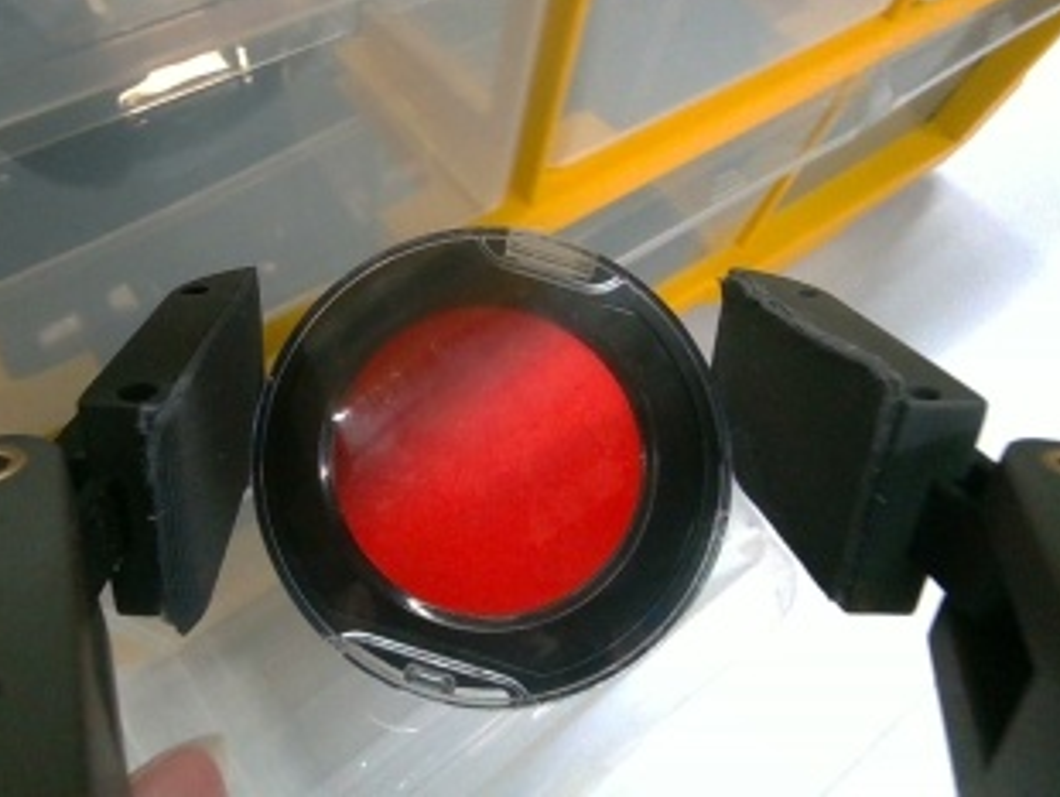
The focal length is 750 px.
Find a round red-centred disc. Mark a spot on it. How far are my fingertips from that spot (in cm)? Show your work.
Where the fingertips would meet: at (474, 354), depth ~ 10.8 cm
Round red-centred disc: at (487, 439), depth ~ 8.4 cm
Forward = object depth - fingertip depth = 8.4 - 10.8 = -2.4 cm
Right of the fingertips ~ 0.0 cm
Down from the fingertips ~ 1.1 cm
Total distance = sqrt(forward**2 + right**2 + down**2) = sqrt((-2.4)**2 + 0.0**2 + 1.1**2) = 2.6 cm
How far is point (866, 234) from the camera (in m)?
0.321
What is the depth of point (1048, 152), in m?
0.354
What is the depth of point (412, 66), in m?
0.118
